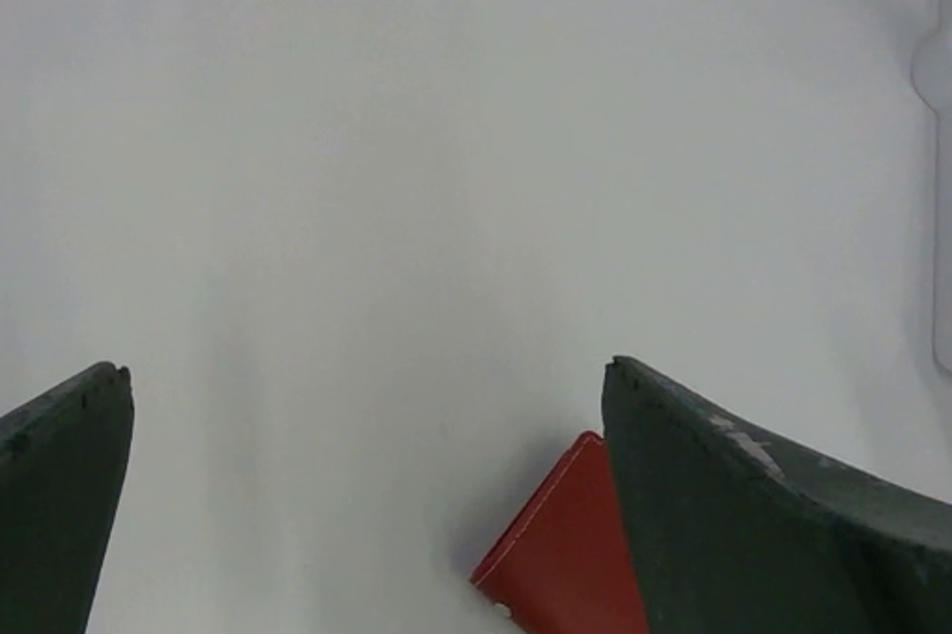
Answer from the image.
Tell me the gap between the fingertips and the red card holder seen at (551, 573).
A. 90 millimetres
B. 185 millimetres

B.

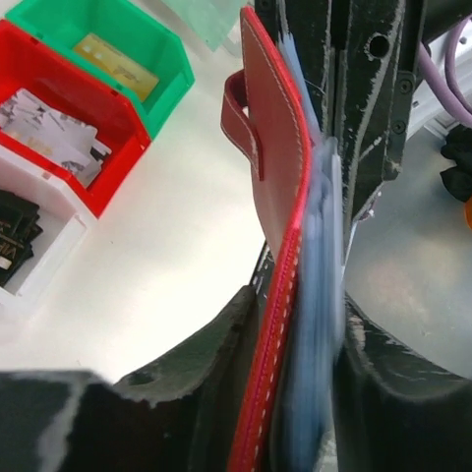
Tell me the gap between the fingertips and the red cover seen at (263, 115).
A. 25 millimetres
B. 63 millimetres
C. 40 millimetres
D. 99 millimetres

B.

